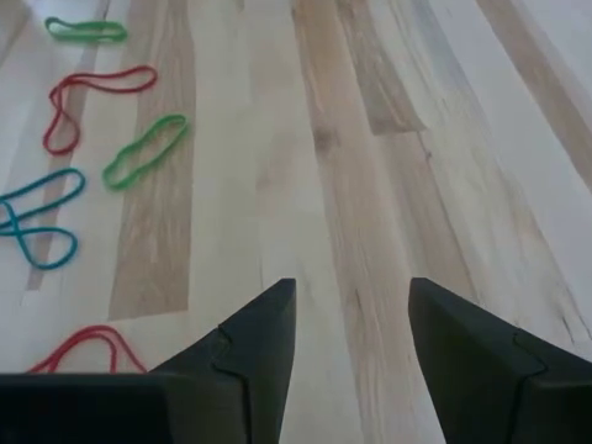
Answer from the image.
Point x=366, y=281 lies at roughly 23.3 cm from the camera.
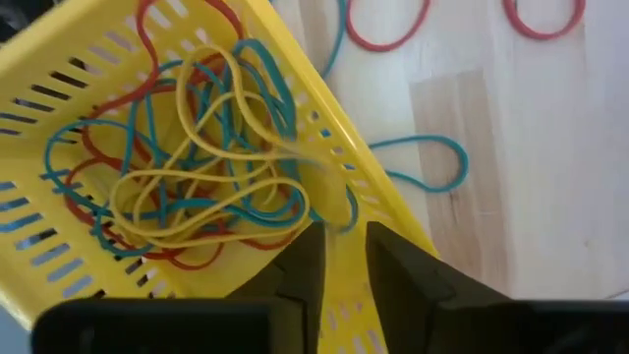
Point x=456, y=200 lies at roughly 15.9 cm from the camera.
